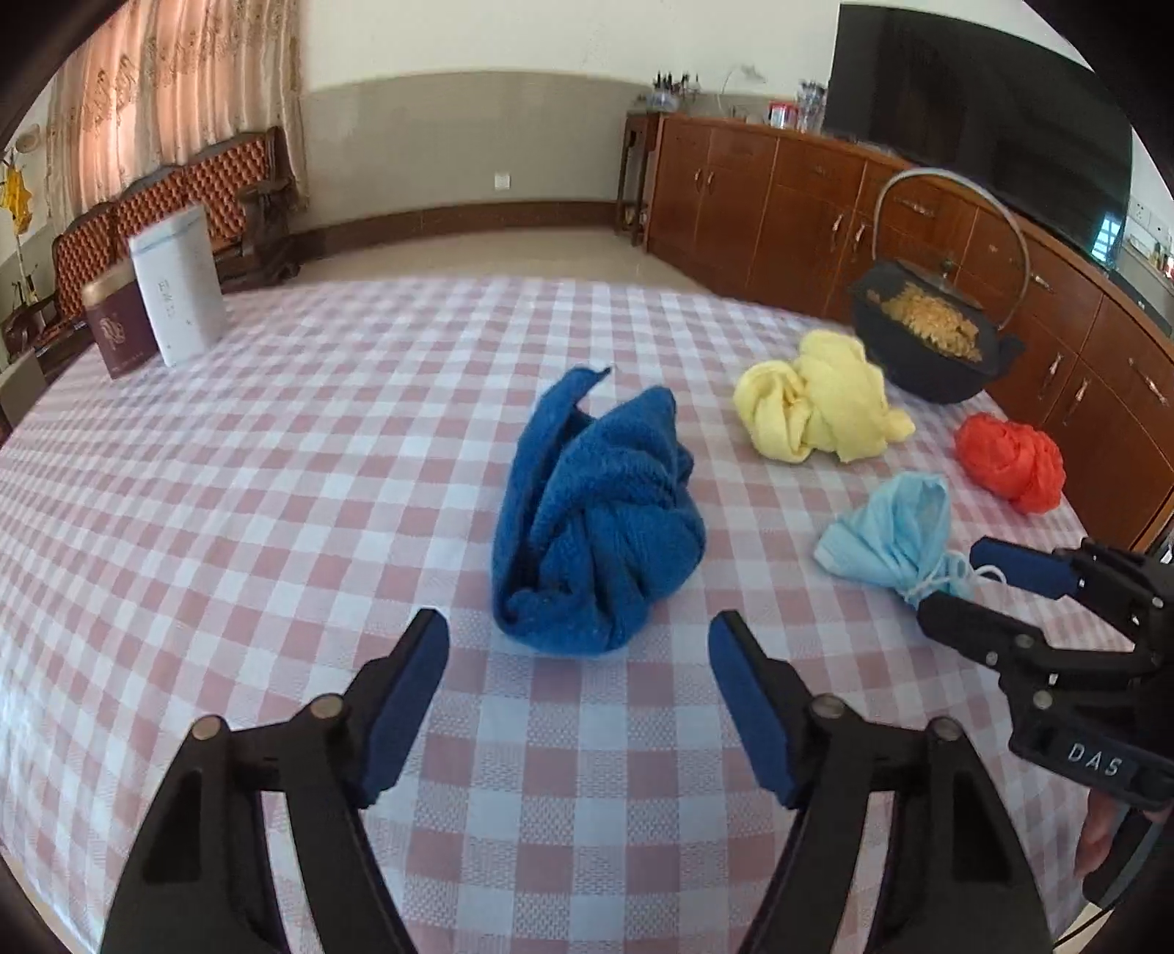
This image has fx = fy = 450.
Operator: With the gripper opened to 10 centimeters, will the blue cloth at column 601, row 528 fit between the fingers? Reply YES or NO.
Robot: YES
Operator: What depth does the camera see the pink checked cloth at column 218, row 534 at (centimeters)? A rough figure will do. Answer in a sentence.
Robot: Looking through the camera, the pink checked cloth at column 218, row 534 is about 15 centimeters away.
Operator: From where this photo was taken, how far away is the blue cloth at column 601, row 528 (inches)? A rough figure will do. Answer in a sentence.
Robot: The camera sees the blue cloth at column 601, row 528 at a depth of 5 inches.
